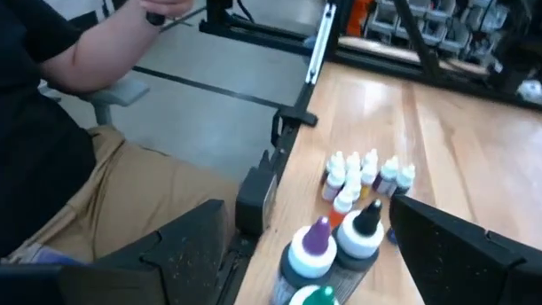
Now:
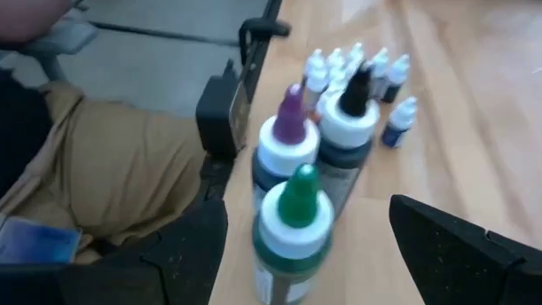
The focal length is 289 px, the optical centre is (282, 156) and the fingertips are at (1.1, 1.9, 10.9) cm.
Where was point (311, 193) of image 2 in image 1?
out of view
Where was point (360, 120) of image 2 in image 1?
[370, 238]
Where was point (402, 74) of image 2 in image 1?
[409, 181]
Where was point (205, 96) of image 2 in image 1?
[245, 185]
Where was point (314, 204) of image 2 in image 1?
out of view
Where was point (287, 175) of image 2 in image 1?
[309, 277]
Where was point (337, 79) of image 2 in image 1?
[353, 179]
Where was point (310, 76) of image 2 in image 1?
[331, 172]
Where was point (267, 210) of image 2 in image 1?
out of view
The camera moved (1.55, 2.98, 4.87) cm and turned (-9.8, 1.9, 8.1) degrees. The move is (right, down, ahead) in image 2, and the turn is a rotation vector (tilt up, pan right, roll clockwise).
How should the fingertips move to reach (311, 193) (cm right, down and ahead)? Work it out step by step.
Match in image 1: out of view, so can't triangulate
Estimated depth ≈ 9.3 cm
Right of the camera = (x - centre x) × depth / focal length = (311 - 282) × 9.3 / 289 = 0.9 cm
Down from the camera = (y - centre y) × depth / focal length = (193 - 156) × 9.3 / 289 = 1.2 cm
From the fingertips = (right, down, depth) - fingertips = (0.9, 1.2, 9.3) - (1.1, 1.9, 10.9) = (-0.2, -0.7, -1.6) cm
Is that point where the fingertips would close? maybe
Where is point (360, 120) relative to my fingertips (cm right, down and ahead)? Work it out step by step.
Match in image 1: (370, 238)
Lens distortion: small
Corrected for the turn = (370, 238) rotated by (9.8, -1.9, -8.1) degrees = (364, 174)
Shift in y = 174 - 120 = 54 px
Pixels from centre = 174 - 156 = 18 px
Depth = (focal length × move down - pixels from centre × move ahead) / shift = (289 × 2.98 - 18 × 4.87) / 54 = (861.22 - 87.66) / 54 = 773.56 / 54 = 14.3 cm
Right of the camera = (x - centre x) × depth / focal length = (360 - 282) × 14.3 / 289 = 3.9 cm
Down from the camera = (y - centre y) × depth / focal length = (120 - 156) × 14.3 / 289 = -1.8 cm
From the fingertips = (right, down, depth) - fingertips = (3.9, -1.8, 14.3) - (1.1, 1.9, 10.9) = (2.8, -3.7, 3.4) cm
Is that point where the fingertips would close? no
